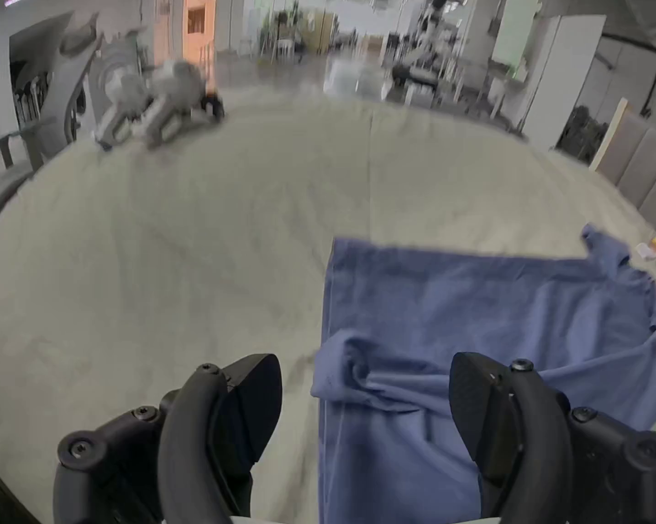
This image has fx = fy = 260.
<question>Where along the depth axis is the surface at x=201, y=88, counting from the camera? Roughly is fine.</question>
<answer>The depth is 47 centimetres.</answer>
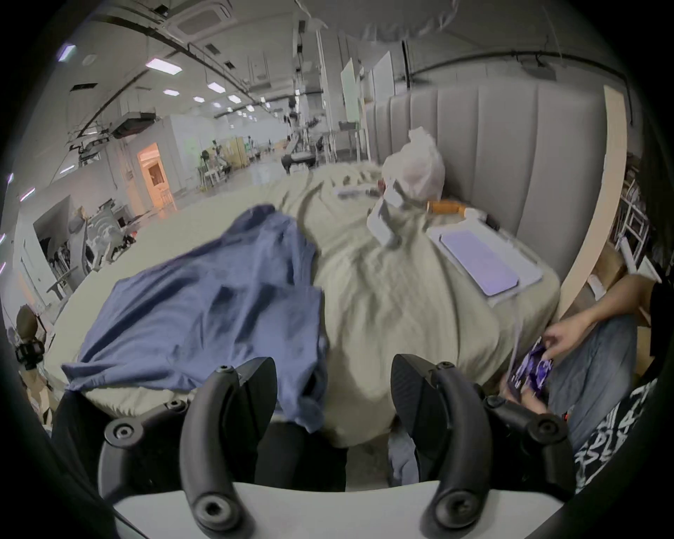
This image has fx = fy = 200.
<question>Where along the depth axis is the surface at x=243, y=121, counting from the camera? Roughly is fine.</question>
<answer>The depth is 518 centimetres.</answer>
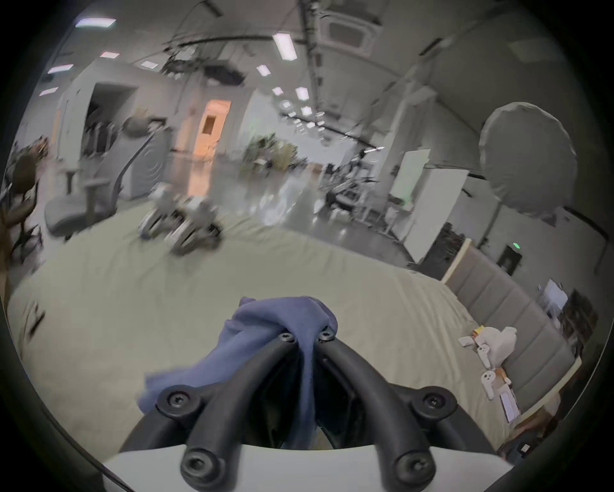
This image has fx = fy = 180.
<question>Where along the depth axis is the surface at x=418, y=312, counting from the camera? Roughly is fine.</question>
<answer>The depth is 72 centimetres.</answer>
